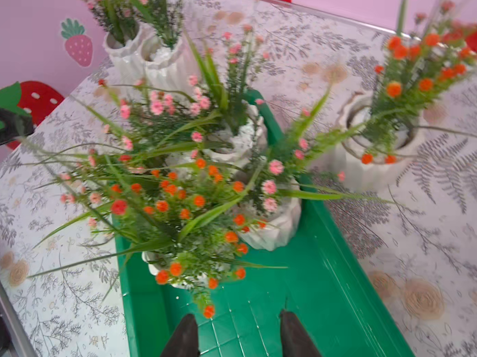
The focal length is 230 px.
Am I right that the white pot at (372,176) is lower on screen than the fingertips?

No.

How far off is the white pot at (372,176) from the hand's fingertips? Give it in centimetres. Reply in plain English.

That's about 24.2 centimeters.

